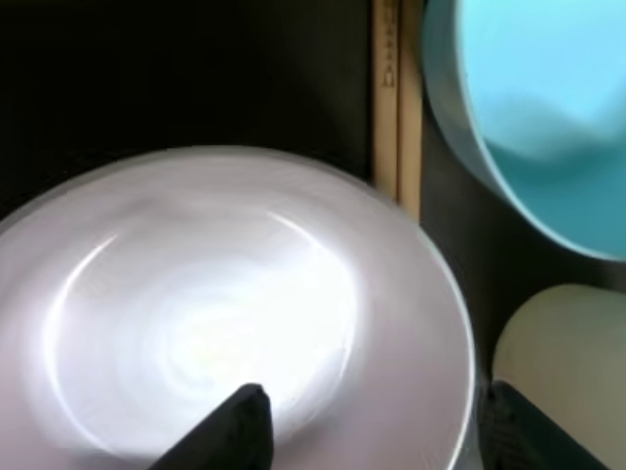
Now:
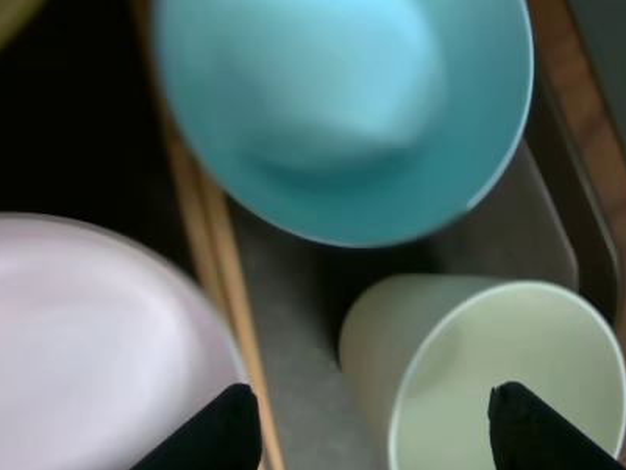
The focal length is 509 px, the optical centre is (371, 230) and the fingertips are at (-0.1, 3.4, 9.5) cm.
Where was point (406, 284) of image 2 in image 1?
[586, 298]
